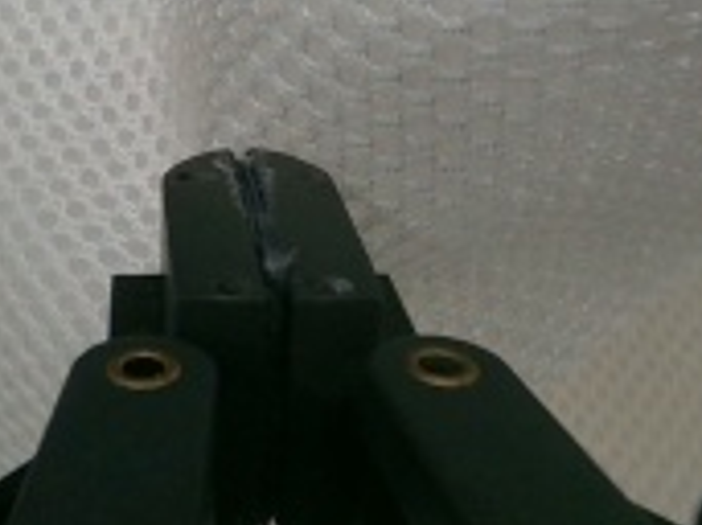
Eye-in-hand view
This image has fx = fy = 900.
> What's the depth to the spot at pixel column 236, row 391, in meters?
0.082 meters
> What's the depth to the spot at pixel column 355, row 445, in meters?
0.080 meters
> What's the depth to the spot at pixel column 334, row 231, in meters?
0.091 meters
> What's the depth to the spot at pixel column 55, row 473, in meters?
0.059 meters
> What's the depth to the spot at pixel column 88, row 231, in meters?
0.144 meters
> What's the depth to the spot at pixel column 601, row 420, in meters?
0.206 meters
